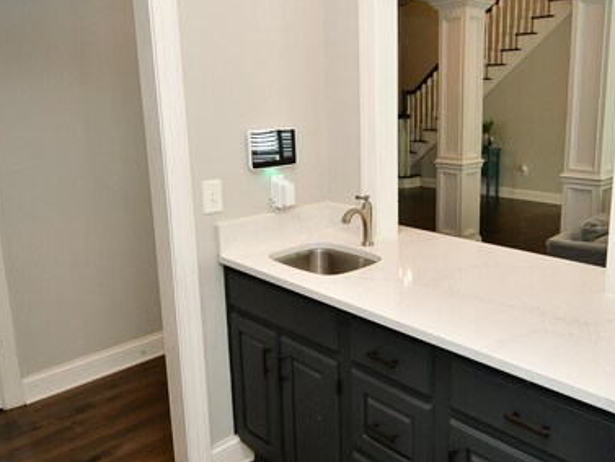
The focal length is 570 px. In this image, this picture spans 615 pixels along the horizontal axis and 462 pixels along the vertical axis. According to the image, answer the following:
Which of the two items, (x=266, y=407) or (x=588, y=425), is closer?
(x=588, y=425)

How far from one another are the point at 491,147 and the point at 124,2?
6202 mm

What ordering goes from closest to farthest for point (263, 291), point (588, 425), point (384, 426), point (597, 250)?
point (588, 425) < point (384, 426) < point (263, 291) < point (597, 250)

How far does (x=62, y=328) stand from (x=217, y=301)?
50.6 inches

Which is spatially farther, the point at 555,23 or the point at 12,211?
the point at 555,23

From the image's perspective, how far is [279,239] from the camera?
252 centimetres

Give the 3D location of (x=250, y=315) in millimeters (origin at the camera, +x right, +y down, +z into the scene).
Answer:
(-219, 336, 2305)

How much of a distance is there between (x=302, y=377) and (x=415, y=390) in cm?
55

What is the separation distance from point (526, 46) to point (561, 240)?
534 cm

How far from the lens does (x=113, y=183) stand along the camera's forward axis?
3315 mm

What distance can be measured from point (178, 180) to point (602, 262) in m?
2.19

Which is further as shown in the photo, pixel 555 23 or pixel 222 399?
pixel 555 23

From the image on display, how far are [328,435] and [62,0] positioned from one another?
2.51 metres

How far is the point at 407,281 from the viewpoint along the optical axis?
1.94 meters

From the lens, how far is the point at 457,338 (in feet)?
4.82

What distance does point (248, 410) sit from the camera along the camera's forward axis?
2.43m

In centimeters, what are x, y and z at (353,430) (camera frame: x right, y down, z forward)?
(16, 66, 190)

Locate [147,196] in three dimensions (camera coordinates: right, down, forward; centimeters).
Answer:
(-93, -21, 345)

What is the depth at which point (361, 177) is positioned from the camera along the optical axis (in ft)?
8.10

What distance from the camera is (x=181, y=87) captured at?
215 cm

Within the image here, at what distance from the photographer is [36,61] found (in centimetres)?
297

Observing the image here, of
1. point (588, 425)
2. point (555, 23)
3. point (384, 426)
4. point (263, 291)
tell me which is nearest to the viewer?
point (588, 425)

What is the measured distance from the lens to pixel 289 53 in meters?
2.43
